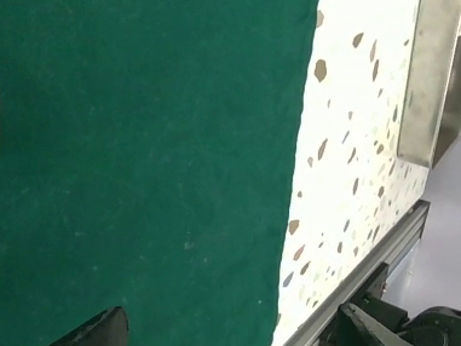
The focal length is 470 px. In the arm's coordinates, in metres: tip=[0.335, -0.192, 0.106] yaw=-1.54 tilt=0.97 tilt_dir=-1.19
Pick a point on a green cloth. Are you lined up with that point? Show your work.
Green cloth: pixel (147, 59)
Spot straight below the gripper: (55, 220)
Gap right in the image ≈ 0.058 m
Gap up in the image ≈ 0.053 m
Image right, in the arm's axes = (cos(yaw), sin(yaw)) = (cos(-1.54), sin(-1.54)) = (0.031, -1.000)
Image up, in the arm's axes = (-sin(yaw), cos(yaw)) = (1.000, 0.031)
Move = gap right × image right + gap up × image up = 0.058 × (0.031, -1.000) + 0.053 × (1.000, 0.031) = (0.055, -0.056) m
Target = tip + move = (0.335, -0.192) + (0.055, -0.056) = (0.390, -0.248) m
Length of the move = √(0.055² + (-0.056)²) = 0.078 m
Lined up (within 0.02 m)? 0.078 ≥ 0.02, so no
